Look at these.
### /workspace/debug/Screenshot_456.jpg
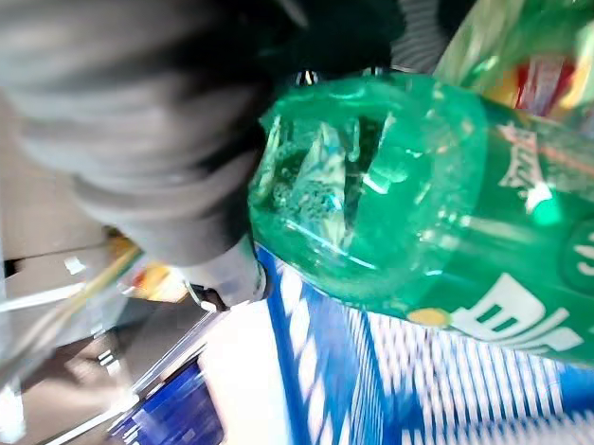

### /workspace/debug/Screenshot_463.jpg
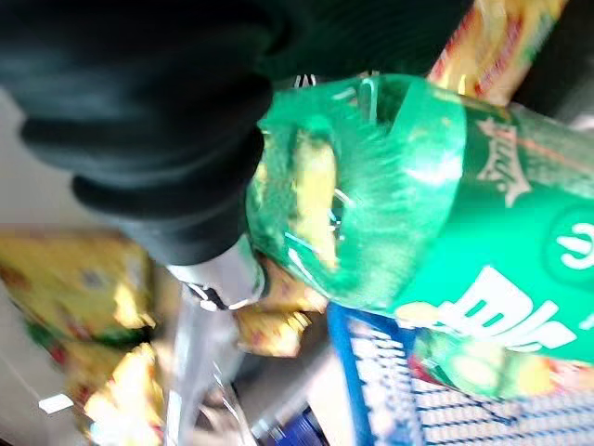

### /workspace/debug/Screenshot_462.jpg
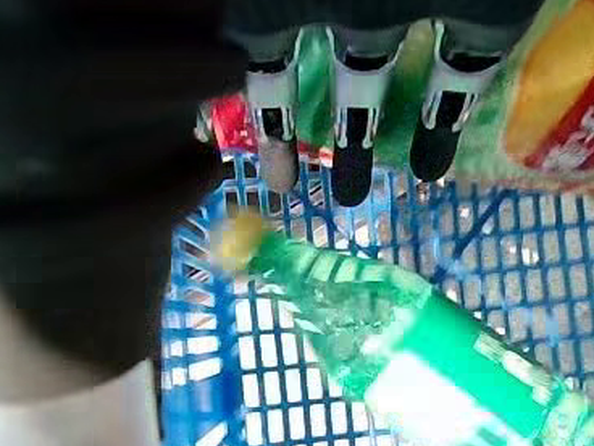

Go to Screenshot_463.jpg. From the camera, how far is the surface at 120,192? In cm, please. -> 5.9 centimetres or so.
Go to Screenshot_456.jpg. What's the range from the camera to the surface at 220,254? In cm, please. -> Its depth is about 8.5 centimetres.
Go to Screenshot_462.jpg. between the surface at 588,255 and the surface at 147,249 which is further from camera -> The farther one is the surface at 588,255.
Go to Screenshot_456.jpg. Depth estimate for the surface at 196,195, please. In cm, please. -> The surface at 196,195 sits about 6.4 centimetres away.
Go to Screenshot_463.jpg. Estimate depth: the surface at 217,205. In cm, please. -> 6.5 centimetres from the camera.
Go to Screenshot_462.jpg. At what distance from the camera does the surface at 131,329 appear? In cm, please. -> Depth: 7.9 centimetres.
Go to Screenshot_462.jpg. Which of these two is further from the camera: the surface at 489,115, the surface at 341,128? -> The surface at 489,115 is more distant.
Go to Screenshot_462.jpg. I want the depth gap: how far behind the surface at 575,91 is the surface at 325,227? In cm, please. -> Close to 11.2 centimetres.
